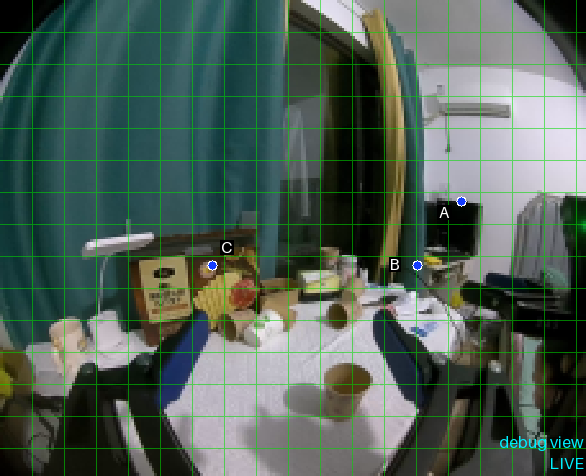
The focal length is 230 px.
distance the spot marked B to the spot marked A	38.3in
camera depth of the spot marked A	59.8in
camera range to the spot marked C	20.3in
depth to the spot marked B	45.7in
